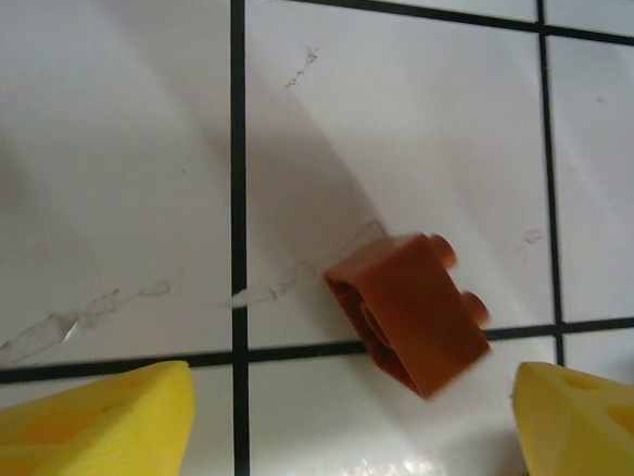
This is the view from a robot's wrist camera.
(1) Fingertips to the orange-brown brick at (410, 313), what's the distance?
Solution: I estimate 2.0 centimetres.
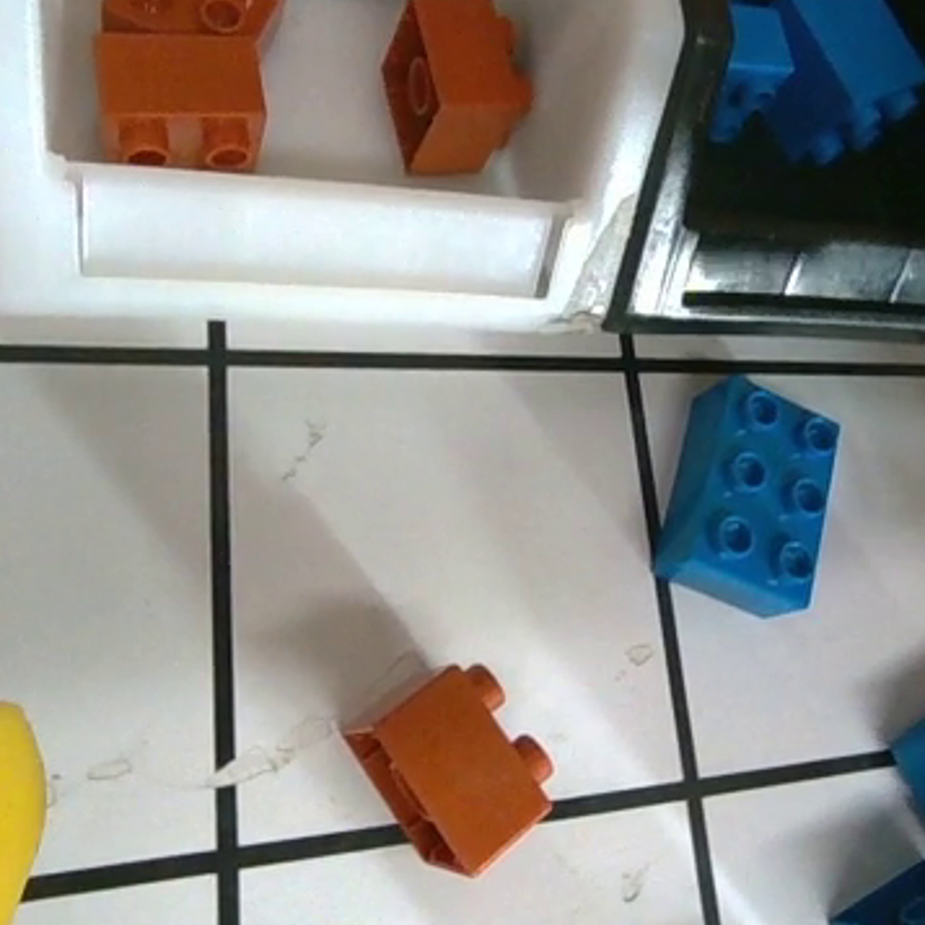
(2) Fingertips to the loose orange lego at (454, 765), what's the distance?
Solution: I estimate 9.4 centimetres.
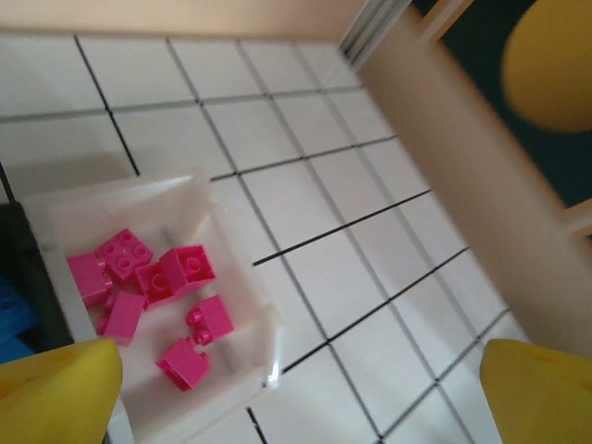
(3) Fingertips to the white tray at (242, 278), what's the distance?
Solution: I estimate 17.9 centimetres.
